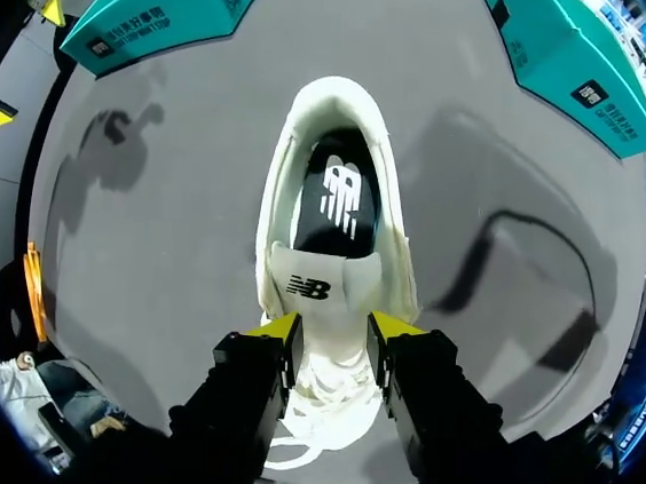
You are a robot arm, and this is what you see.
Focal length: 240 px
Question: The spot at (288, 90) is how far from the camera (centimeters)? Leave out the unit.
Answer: 21.7

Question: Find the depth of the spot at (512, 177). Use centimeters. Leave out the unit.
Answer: 20.2

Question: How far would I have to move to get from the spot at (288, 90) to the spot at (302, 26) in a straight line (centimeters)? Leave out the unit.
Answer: 11.2

